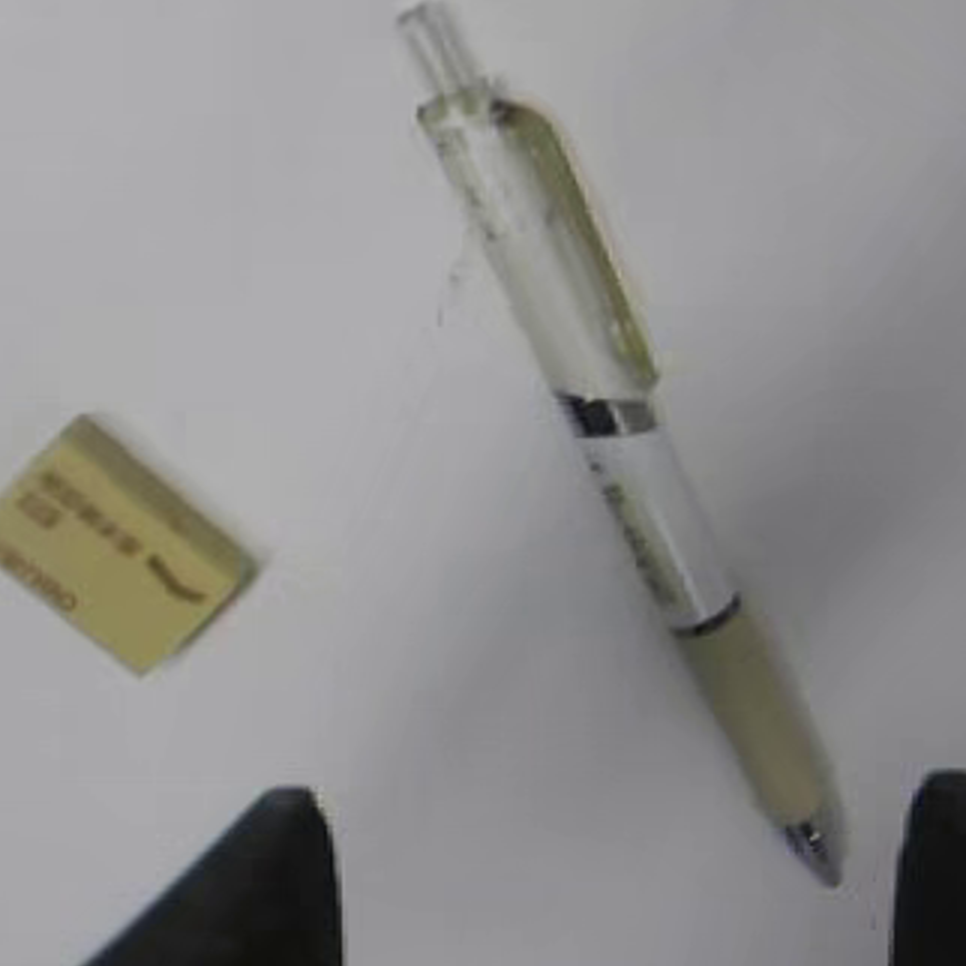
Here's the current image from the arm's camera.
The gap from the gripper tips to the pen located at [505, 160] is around 11cm.
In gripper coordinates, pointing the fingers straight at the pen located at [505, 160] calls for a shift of 1cm left and 4cm up.
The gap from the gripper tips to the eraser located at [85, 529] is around 12cm.
